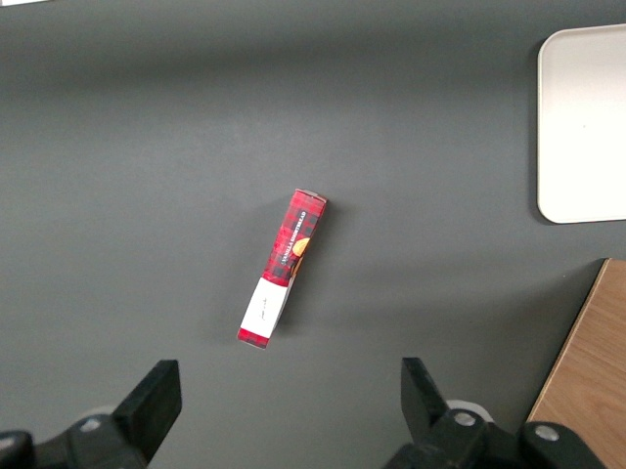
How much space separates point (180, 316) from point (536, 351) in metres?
0.55

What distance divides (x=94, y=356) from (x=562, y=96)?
803mm

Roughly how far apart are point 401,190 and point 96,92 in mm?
464

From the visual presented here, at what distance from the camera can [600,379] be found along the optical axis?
49.9 centimetres

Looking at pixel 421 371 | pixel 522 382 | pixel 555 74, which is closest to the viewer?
pixel 421 371

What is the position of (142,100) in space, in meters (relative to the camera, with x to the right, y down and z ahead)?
(-0.251, -0.202, 0.545)

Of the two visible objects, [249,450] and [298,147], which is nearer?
[298,147]

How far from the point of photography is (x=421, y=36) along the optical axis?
51.9cm

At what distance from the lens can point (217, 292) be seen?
1.911 ft

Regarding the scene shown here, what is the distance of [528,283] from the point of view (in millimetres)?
562

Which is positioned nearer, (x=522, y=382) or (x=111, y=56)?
(x=111, y=56)

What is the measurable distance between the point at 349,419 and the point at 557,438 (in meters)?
0.57

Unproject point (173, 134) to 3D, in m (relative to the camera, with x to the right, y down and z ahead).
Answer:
(-0.207, -0.153, 0.550)

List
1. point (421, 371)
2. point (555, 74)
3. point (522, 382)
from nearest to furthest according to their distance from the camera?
point (421, 371), point (555, 74), point (522, 382)

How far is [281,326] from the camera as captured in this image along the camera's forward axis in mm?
589

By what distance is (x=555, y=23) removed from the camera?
20.21 inches

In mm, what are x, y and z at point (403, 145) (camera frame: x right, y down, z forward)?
(125, -135, 540)

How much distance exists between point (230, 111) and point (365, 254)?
28.5 cm

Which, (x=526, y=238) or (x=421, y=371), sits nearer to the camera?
(x=421, y=371)

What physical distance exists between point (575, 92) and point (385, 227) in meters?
0.32

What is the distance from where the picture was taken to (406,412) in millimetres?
133

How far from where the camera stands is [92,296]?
0.59m

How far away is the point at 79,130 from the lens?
55.4 centimetres
